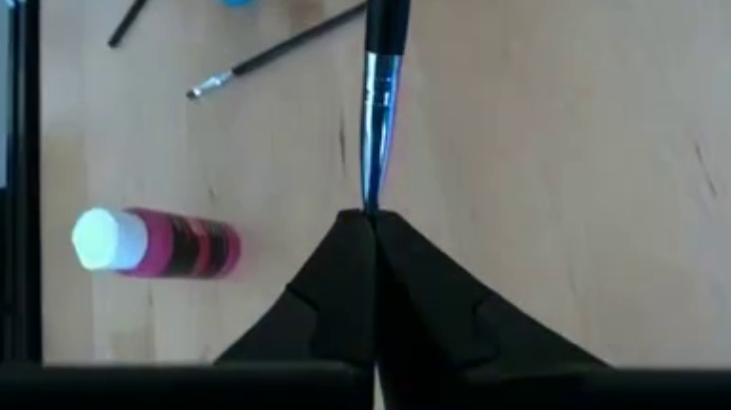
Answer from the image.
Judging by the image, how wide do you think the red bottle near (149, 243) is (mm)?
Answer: 31
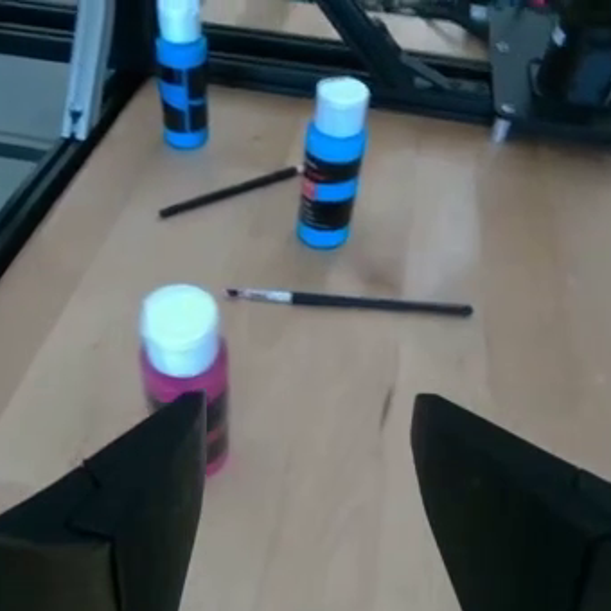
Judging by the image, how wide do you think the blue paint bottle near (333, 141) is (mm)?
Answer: 32
